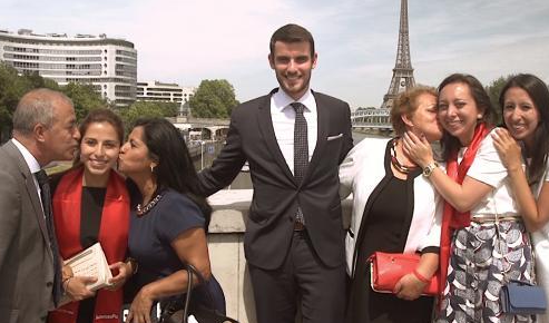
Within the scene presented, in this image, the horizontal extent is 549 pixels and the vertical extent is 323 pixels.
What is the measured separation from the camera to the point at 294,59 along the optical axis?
2.68 metres

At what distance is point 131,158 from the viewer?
2.53 m

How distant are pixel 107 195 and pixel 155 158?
1.01ft

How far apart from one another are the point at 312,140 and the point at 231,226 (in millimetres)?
852

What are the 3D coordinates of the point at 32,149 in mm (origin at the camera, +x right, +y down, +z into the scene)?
(-1146, -56, 2377)

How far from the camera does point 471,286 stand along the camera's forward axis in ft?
8.09

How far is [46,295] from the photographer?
2.35 m

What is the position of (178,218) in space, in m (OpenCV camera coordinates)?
(-0.47, 0.28, 2.41)

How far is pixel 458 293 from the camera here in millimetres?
2490

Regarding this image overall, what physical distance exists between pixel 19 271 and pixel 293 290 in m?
1.35

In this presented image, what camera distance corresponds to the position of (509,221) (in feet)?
8.08

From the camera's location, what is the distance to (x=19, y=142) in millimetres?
2356

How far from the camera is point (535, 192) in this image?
250 centimetres

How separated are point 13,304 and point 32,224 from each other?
0.36 metres

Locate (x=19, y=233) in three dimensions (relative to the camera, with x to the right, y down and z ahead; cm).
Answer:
(-113, 32, 223)

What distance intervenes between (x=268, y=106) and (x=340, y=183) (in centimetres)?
61

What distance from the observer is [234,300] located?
3.28 m

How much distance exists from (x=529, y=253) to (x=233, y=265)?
1.78m
